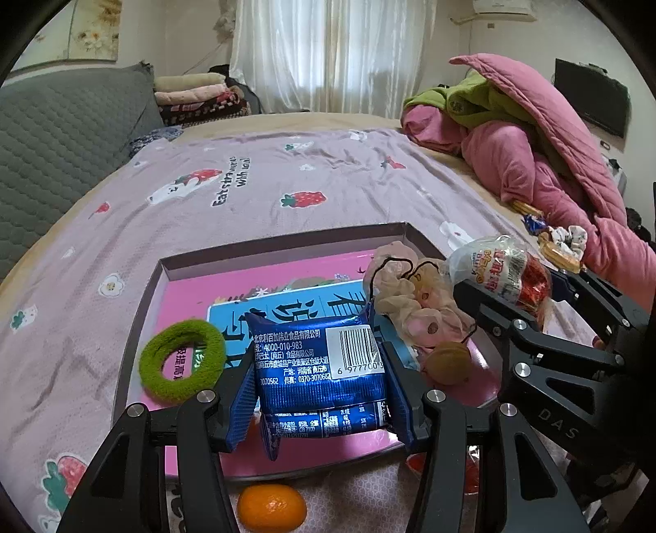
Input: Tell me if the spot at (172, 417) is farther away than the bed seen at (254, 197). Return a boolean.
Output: False
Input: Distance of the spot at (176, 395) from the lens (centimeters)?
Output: 14.3
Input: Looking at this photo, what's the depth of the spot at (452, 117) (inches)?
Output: 26.3
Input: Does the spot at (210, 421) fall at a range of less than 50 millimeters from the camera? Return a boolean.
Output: False
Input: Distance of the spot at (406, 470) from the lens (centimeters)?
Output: 12.5
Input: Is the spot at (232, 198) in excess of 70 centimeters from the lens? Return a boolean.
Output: False
